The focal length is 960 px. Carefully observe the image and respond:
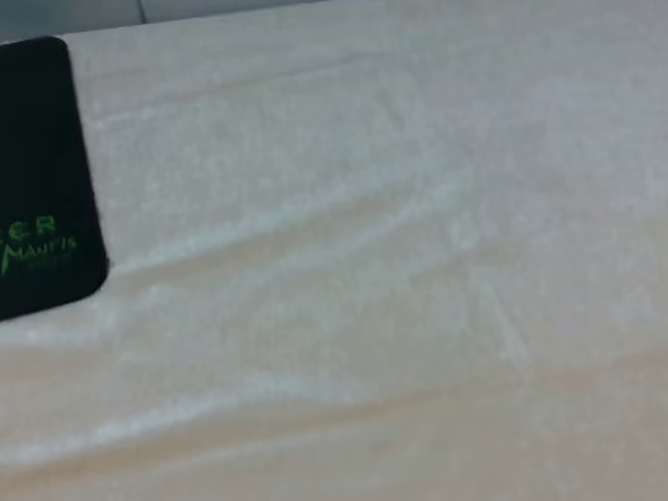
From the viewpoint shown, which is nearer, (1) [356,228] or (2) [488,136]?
(1) [356,228]

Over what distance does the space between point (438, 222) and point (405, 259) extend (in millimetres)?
32

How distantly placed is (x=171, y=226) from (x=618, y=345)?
24.0 cm

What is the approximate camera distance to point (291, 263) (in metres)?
0.501

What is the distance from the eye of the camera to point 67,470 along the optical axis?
1.392ft

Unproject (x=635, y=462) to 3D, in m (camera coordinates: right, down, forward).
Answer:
(0.126, 0.089, 0.408)

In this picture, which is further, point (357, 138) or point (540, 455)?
point (357, 138)

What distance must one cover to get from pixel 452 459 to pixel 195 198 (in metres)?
0.216

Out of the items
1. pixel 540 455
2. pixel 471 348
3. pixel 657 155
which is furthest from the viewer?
pixel 657 155

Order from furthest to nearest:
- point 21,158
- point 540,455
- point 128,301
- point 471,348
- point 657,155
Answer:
point 21,158 → point 657,155 → point 128,301 → point 471,348 → point 540,455

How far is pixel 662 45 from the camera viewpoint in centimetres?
60.8

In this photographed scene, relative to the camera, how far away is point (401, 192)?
533mm

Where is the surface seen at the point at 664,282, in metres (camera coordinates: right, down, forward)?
(0.160, 0.016, 0.475)

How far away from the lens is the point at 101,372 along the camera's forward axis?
0.460m

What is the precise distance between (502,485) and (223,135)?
0.277m

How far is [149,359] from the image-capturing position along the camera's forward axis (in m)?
0.464

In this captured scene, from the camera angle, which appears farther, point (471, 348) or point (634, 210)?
point (634, 210)

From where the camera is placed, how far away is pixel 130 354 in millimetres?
467

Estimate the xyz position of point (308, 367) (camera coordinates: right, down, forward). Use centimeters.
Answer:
(-1.2, 5.6, 45.4)

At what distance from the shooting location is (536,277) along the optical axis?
19.01 inches

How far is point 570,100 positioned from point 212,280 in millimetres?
241

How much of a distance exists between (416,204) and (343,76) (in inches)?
4.92

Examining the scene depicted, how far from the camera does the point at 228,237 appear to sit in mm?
516
